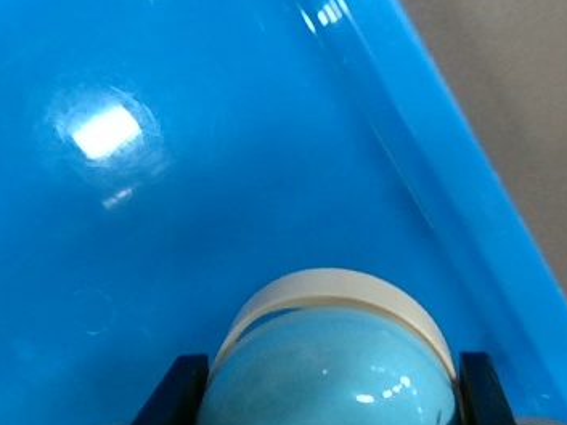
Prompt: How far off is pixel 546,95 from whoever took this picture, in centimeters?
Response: 18.4 cm

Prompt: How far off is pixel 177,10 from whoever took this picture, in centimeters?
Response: 19.1 cm

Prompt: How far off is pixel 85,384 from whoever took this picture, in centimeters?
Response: 23.2 cm

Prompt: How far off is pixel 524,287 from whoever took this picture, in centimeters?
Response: 16.9 cm

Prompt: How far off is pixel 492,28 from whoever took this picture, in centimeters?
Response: 18.1 cm

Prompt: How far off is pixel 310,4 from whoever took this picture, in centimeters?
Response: 17.9 cm

